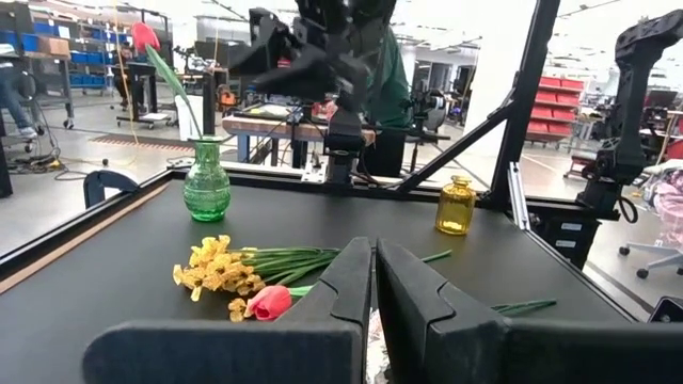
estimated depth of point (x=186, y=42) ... 4.58 m
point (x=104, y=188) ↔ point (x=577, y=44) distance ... 5.55 m
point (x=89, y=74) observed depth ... 4.94 m
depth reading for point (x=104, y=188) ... 0.64 m
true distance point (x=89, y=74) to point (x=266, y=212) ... 5.84 m
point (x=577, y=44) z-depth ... 4.47 m
